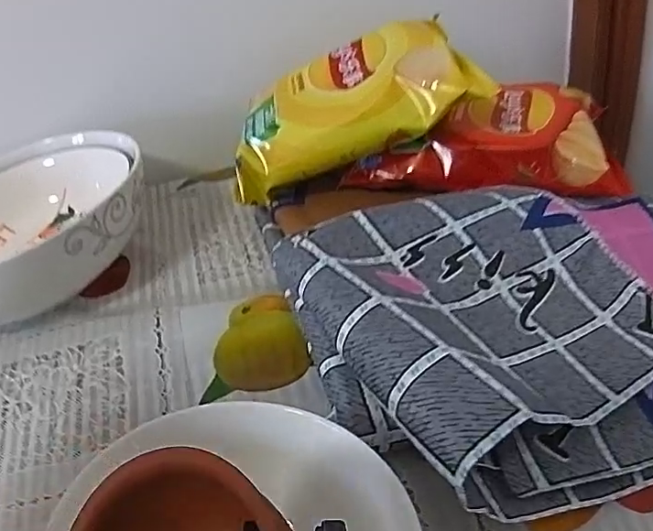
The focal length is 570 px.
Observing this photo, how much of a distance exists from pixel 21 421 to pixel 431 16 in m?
0.456

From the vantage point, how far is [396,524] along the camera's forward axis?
0.515 ft

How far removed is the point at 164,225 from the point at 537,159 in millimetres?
268

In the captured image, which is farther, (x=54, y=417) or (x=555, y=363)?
(x=54, y=417)

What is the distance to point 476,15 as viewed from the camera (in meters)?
0.485

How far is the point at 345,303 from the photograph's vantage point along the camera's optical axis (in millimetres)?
243

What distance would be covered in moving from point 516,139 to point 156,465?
32.6 centimetres

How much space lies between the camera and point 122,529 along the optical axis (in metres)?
0.111

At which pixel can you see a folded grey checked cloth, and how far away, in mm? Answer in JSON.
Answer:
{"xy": [549, 340], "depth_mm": 252}

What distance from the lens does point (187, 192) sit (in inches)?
17.82

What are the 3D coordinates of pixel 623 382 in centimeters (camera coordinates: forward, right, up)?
(22.8, 13.5, -4.6)

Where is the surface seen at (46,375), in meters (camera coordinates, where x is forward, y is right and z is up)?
(0.289, -0.159, -0.057)

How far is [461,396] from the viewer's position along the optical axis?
0.606ft

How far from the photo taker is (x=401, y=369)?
0.669 feet

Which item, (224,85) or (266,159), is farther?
(224,85)

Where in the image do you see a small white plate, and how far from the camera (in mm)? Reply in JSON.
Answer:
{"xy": [356, 495], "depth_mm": 170}

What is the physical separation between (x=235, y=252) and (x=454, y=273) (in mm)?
155

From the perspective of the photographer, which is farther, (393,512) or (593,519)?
(593,519)

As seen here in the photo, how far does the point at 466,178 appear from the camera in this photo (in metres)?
0.375
